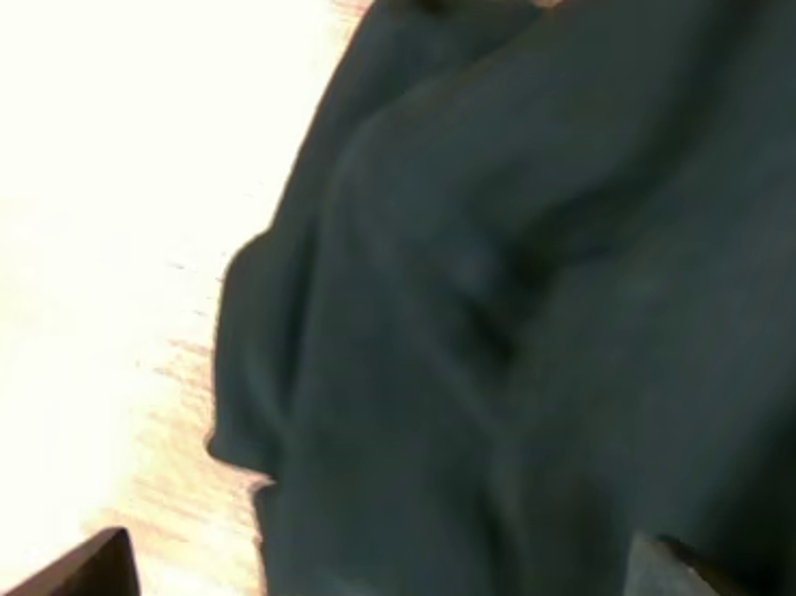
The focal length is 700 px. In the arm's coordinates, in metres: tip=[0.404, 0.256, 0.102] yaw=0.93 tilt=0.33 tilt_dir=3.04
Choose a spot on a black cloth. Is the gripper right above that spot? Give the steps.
Black cloth: pixel (659, 289)
Going straight down, the gripper lands at: (465, 372)
Gap right in the image: about 0.052 m
Gap up in the image: about 0.027 m
Image right, in the arm's axes = (cos(yaw), sin(yaw)) = (cos(0.93), sin(0.93)) = (0.598, 0.802)
Image up, in the arm's axes = (-sin(yaw), cos(yaw)) = (-0.802, 0.598)
Move = gap right * image right + gap up * image up = 0.052 * (0.598, 0.802) + 0.027 * (-0.802, 0.598) = (0.009, 0.058) m
Target = tip + move = (0.404, 0.256) + (0.009, 0.058) = (0.413, 0.314) m
Length of the move = sqrt(0.009^2 + 0.058^2) = 0.059 m
Lined up (within 0.02 m)? 0.059 >= 0.02, so no
